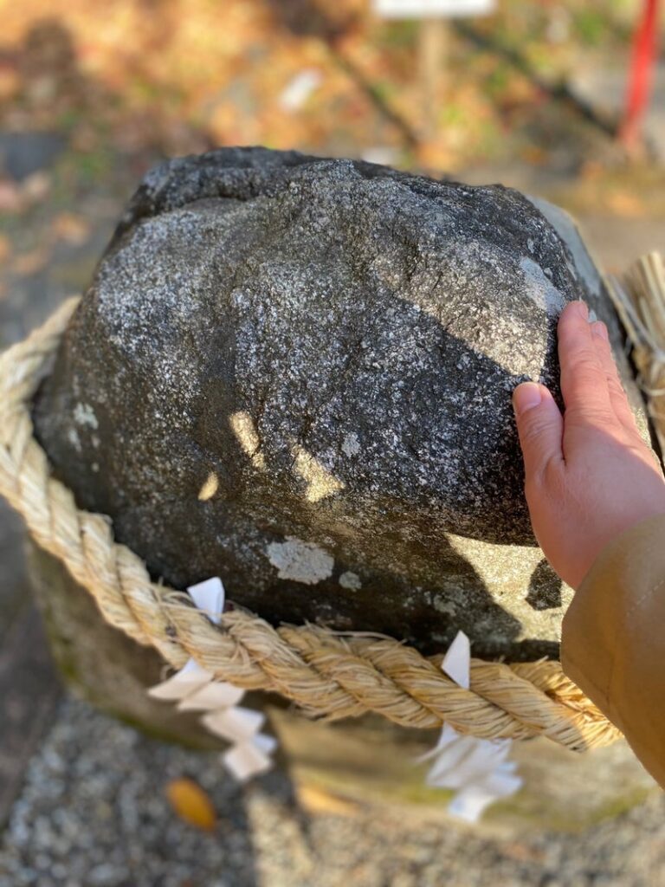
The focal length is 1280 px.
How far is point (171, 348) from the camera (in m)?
0.93
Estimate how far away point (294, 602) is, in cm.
98.4
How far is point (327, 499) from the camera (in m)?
0.90
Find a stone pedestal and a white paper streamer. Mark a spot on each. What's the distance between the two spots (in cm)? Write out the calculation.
Stone pedestal: pixel (328, 745), depth ≈ 118.0 cm
White paper streamer: pixel (219, 699), depth ≈ 104.5 cm
Difference across the image ≈ 11.2 cm
Depth difference = 118.0 − 104.5 = 13.5 cm
Distance = √(difference across the image² + depth difference²) = √(11.2² + 13.5²) = 17.5 cm
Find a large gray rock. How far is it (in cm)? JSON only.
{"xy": [324, 393], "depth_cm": 88.3}
